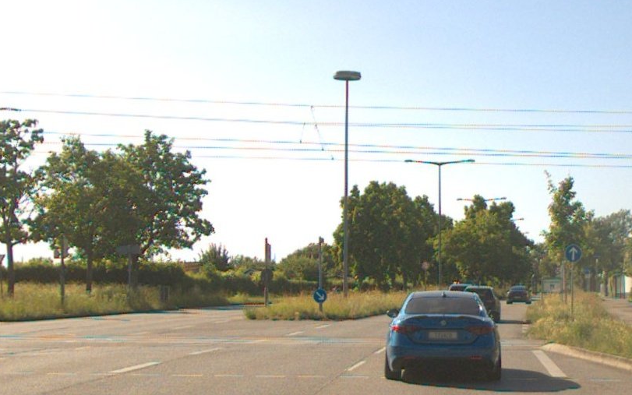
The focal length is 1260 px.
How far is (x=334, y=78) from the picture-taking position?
6794cm

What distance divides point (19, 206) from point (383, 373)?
63834 mm

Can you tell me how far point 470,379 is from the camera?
19.6 metres

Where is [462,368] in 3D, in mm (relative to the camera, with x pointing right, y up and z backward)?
(2229, -2489, -19049)

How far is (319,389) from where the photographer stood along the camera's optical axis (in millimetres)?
17645

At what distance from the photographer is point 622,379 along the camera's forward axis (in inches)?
793

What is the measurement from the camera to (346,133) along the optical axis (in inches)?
2668

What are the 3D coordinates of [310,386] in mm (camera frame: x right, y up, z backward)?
(-78, -2618, -18313)

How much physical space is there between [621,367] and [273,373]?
22.2 feet

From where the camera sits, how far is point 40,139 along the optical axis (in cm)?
8077

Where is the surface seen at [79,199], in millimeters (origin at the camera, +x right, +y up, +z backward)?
(-14732, -207, -81105)

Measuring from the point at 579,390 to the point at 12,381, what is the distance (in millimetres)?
8365

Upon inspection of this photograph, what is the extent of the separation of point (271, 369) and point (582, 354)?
8247 millimetres

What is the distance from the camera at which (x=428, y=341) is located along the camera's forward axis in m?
19.0

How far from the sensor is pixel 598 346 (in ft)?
87.1

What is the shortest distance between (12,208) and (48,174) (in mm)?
2977

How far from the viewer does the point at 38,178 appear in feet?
270
